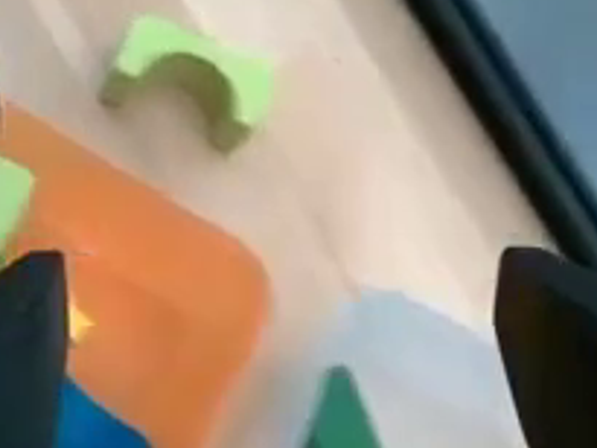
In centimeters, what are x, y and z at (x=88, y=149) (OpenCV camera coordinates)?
(-8.4, -3.0, 37.0)

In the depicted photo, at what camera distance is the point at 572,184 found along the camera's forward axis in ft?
1.43

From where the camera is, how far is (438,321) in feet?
1.11

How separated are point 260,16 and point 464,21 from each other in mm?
95

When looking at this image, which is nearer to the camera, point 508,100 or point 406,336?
point 406,336

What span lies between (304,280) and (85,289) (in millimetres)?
90

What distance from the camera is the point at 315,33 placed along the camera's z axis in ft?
1.39

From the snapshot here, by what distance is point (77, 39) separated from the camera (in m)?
0.38

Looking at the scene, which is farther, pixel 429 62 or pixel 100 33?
pixel 429 62

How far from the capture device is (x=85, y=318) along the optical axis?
0.35 m

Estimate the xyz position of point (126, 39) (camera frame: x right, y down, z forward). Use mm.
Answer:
(-73, -78, 389)

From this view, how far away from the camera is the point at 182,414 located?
357 mm

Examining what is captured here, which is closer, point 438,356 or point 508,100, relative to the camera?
point 438,356

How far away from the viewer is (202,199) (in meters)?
0.38

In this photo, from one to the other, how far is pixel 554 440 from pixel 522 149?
0.35 meters

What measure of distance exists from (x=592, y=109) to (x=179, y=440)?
145.1cm

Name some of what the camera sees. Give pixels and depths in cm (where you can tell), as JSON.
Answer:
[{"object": "light green arched block", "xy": [193, 77], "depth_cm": 38.0}, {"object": "clear tray", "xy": [455, 391]}, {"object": "orange tray", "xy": [193, 274]}]

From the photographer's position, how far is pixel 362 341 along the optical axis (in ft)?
1.29
